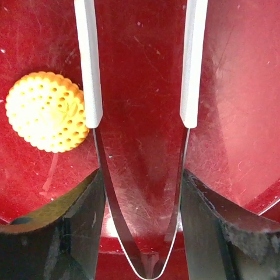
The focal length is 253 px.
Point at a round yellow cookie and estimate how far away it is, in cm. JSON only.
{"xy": [46, 111], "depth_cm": 14.1}
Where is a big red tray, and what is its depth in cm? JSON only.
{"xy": [273, 87], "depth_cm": 14.5}
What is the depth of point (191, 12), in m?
0.112
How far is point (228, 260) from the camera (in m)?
0.062
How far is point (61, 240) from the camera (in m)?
0.070
